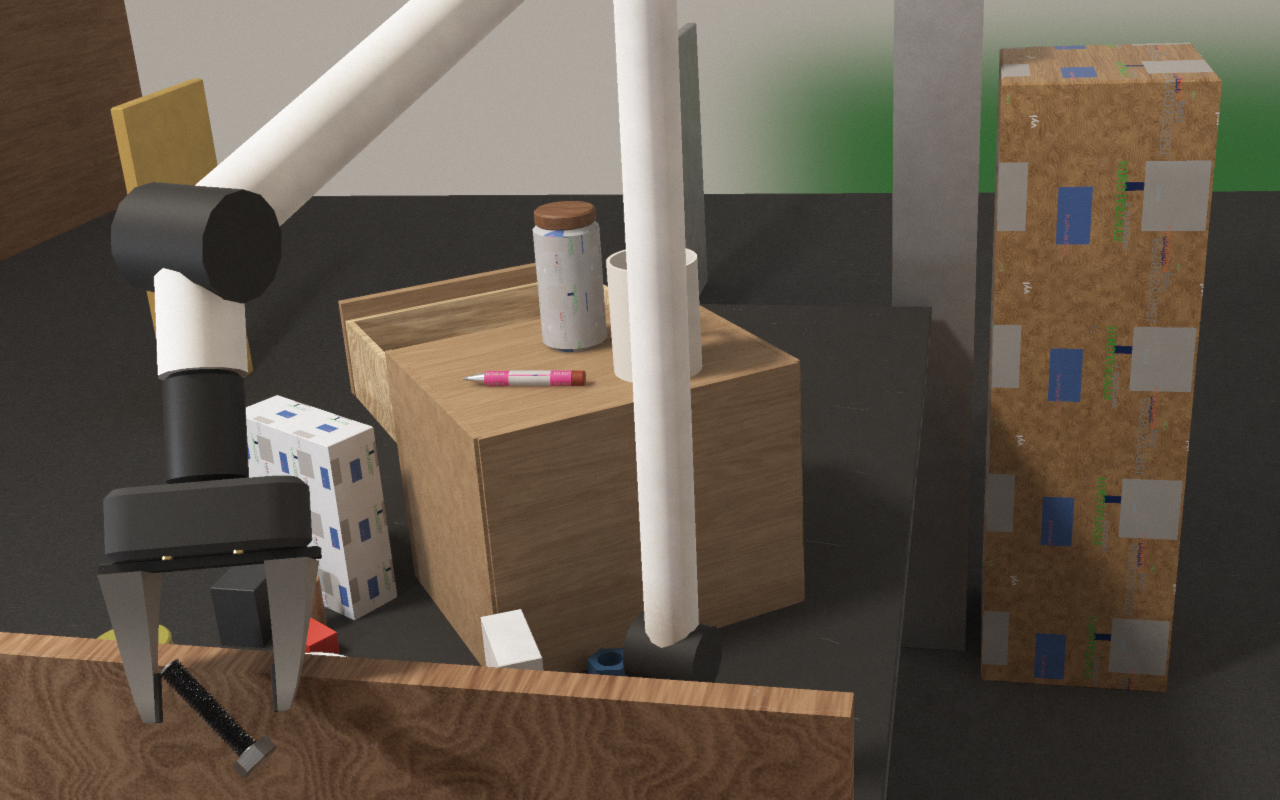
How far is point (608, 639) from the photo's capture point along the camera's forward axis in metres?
1.403

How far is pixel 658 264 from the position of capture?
1.036 meters

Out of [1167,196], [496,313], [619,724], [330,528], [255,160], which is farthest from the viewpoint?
[1167,196]

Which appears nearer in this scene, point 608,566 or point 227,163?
point 227,163

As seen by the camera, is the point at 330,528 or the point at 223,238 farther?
the point at 330,528

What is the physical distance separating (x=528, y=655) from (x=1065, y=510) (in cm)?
135.4

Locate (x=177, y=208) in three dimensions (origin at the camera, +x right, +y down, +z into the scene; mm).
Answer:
(-230, -95, 714)

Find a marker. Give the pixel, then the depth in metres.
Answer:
(530, 378), 1.374 metres

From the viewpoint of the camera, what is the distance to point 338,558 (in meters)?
1.497

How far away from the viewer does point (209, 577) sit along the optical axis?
3.031 metres

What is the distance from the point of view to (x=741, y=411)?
138.7 centimetres

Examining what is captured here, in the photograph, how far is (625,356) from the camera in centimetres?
137.0

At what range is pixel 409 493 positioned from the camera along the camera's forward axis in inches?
60.60

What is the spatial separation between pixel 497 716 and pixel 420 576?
2.928ft

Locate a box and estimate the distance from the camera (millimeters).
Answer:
[335, 496], 1462 millimeters

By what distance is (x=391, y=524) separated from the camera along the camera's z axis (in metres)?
1.722

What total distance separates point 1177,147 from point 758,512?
105.4cm

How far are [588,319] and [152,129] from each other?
2.558 m

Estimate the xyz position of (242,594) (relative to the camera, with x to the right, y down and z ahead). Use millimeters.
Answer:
(-403, 197, 1456)
